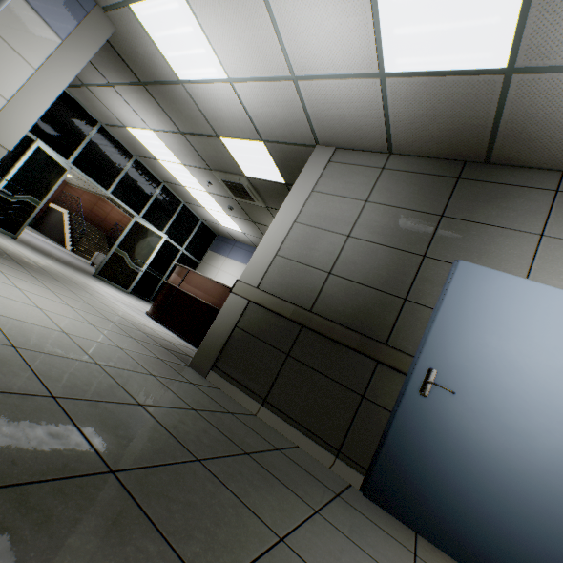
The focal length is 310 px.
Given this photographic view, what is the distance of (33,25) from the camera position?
3.37 m

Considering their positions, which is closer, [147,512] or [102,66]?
[147,512]

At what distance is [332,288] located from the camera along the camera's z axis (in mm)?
3243

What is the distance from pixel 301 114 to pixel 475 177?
2.13m

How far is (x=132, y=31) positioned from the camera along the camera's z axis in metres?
3.89

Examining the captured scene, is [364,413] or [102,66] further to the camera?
[102,66]

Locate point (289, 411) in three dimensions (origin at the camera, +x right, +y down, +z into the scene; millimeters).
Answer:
(74, 1219, 2903)

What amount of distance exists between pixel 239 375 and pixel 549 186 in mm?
3501

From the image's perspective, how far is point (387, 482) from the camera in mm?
2236

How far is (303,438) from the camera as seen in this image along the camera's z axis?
9.01ft

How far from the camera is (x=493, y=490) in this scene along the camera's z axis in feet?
6.74

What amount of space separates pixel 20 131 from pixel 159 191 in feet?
17.8

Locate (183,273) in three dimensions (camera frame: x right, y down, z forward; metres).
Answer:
(-1.97, -0.17, 6.12)

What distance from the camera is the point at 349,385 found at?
110 inches

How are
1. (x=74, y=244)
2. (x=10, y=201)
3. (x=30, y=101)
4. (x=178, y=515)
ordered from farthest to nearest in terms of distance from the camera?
(x=74, y=244) > (x=10, y=201) > (x=30, y=101) > (x=178, y=515)

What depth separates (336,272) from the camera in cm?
330

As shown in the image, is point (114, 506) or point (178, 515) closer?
point (114, 506)

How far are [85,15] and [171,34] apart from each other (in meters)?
1.16

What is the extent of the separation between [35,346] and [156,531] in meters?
1.35

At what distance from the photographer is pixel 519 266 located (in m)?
2.66

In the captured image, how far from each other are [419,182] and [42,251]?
26.9 ft

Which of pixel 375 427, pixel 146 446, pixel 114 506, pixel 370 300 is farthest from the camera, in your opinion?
pixel 370 300

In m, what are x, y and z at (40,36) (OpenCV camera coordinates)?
(-2.80, -2.85, 3.45)
